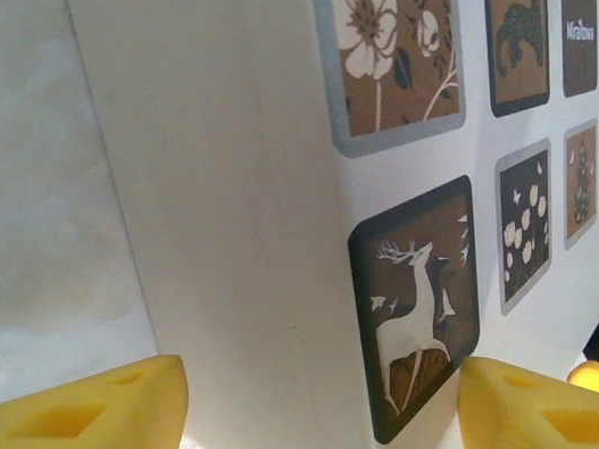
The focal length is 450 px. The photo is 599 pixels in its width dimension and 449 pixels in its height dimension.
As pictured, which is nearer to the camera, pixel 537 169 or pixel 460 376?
pixel 460 376

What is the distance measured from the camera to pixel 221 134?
0.252 ft

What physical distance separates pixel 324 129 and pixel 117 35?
62 mm

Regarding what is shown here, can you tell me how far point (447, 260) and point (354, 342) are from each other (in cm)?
2.7

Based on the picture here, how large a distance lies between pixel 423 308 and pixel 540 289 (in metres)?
0.07

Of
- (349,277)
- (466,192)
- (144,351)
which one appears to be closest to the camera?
(349,277)

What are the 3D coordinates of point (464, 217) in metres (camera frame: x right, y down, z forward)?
(0.033, -0.001, 0.087)

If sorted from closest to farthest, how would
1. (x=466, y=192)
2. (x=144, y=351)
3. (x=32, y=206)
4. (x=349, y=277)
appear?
(x=349, y=277), (x=466, y=192), (x=32, y=206), (x=144, y=351)

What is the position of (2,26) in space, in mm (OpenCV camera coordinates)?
(-69, -46, 105)

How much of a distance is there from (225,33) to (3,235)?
0.08 metres

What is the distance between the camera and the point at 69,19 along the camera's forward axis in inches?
4.52

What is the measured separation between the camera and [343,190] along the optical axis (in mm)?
63

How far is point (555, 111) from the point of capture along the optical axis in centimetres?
12.0

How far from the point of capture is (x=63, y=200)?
11.7 cm

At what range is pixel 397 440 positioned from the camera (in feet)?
0.25

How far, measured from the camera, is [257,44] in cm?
6.5

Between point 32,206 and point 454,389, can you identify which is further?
point 32,206

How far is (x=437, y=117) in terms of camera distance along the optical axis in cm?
7.8

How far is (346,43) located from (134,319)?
0.10 metres

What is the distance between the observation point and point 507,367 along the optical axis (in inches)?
3.31

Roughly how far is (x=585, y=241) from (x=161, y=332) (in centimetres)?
14.7

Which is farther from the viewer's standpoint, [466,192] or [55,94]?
[55,94]

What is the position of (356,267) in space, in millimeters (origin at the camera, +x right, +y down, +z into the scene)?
(8, 6, 66)
